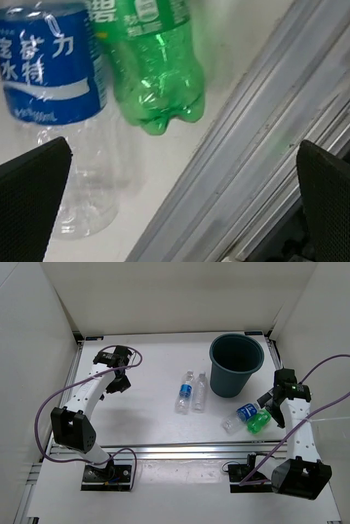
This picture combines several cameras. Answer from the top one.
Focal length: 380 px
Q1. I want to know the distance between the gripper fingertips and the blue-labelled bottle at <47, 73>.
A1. 12 cm

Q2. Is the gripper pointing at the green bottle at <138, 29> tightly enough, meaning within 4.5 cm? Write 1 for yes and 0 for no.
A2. 1

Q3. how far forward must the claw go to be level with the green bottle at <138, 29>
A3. 9 cm

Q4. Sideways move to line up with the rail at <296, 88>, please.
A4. right 9 cm

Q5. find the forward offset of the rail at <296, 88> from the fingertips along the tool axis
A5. 13 cm

